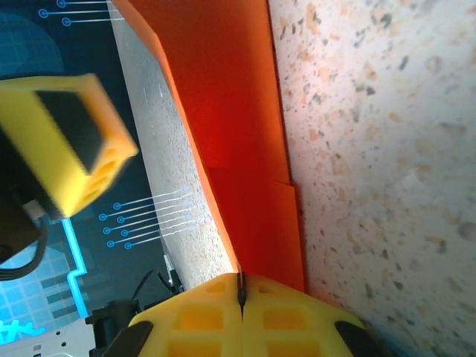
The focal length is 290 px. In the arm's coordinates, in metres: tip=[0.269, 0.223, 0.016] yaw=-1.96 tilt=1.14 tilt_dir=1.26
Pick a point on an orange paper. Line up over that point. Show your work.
Orange paper: pixel (230, 111)
Where the gripper would land: (284, 273)
Offset right in the image ≈ -0.012 m
Offset up in the image ≈ 0.053 m
Image right, in the arm's axes = (cos(yaw), sin(yaw)) = (cos(-1.96), sin(-1.96)) = (-0.379, -0.925)
Image up, in the arm's axes = (-sin(yaw), cos(yaw)) = (0.925, -0.379)
Move = offset right · image right + offset up · image up = -0.012 · (-0.379, -0.925) + 0.053 · (0.925, -0.379) = (0.054, -0.009) m
Goal = tip + move = (0.269, 0.223) + (0.054, -0.009) = (0.323, 0.214) m
Length of the move = √(0.054² + (-0.009)²) = 0.055 m
Lined up to begin with (within 0.02 m)? 0.055 ≥ 0.02, so no
